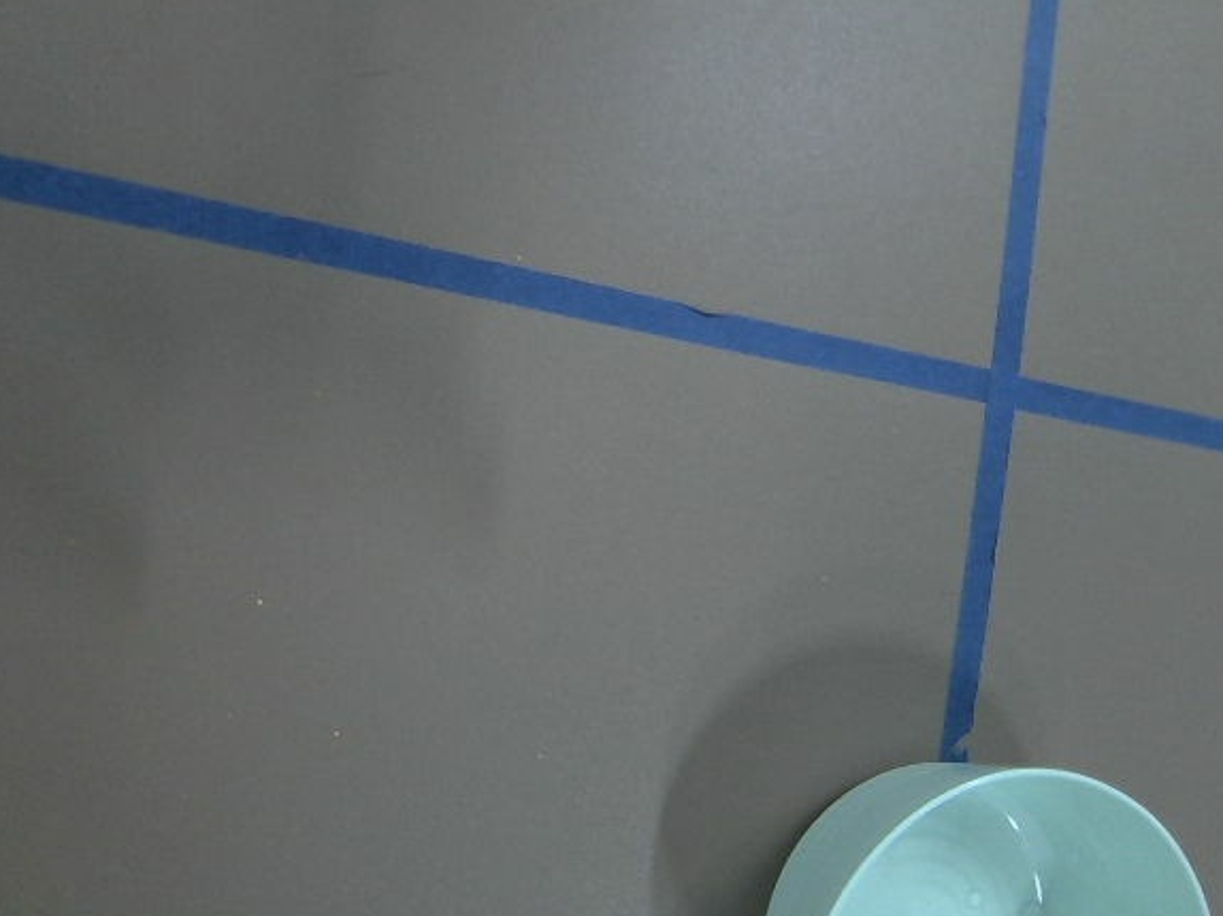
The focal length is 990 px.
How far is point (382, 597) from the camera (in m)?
0.246
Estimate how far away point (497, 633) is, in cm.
25.3
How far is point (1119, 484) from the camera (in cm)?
30.1
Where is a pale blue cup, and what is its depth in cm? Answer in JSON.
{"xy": [940, 853], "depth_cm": 27.9}
